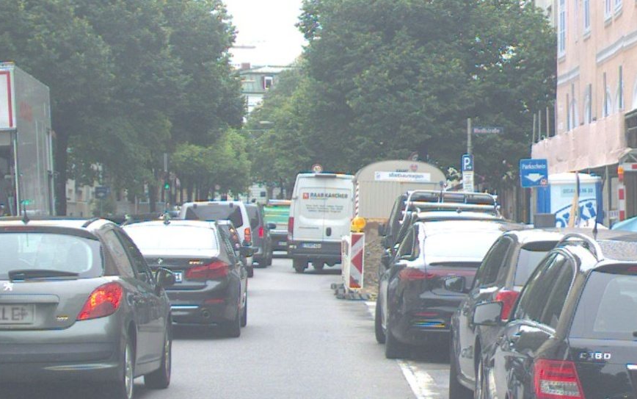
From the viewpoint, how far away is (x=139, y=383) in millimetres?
18572

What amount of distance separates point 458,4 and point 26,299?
54559 millimetres

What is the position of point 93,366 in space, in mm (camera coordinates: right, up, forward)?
(-1632, -1202, 18327)

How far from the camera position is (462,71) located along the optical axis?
71.6 m

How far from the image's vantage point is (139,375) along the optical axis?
1849 centimetres

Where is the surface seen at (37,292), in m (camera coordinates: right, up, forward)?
(-2.04, -0.67, 18.38)

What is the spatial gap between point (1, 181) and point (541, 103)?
34576 millimetres

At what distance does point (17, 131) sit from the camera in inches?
1562

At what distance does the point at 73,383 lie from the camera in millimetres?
18830

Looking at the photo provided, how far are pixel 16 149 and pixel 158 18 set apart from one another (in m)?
16.6

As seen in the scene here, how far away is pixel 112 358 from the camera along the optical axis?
18377mm

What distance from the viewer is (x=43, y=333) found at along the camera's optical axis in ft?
60.3

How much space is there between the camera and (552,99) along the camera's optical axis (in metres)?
73.2

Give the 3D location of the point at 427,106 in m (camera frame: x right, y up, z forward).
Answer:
(3.09, 2.60, 71.29)

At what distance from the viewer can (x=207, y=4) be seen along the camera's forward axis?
60241 mm
